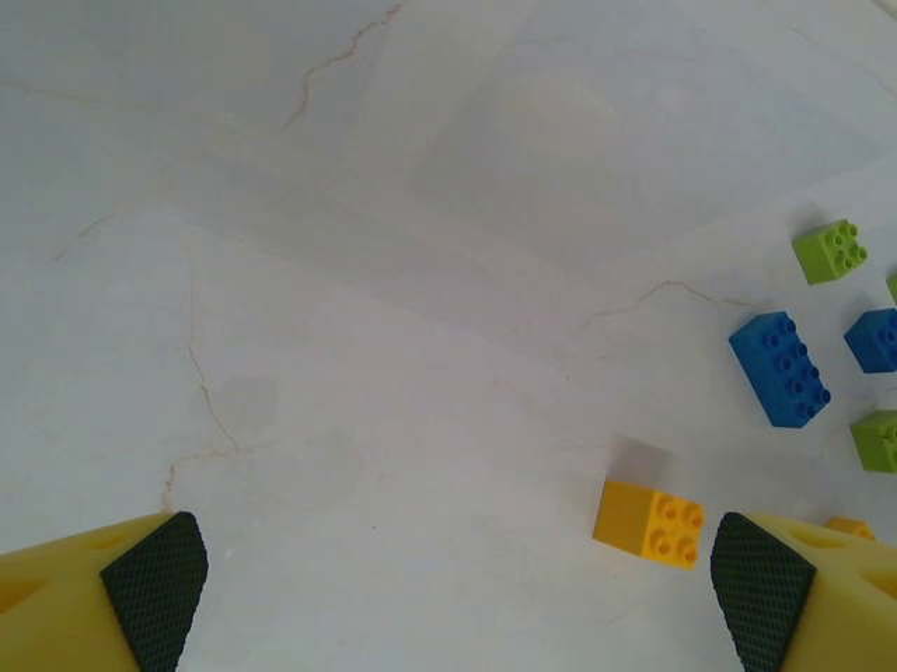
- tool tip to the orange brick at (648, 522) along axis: 12.2 centimeters
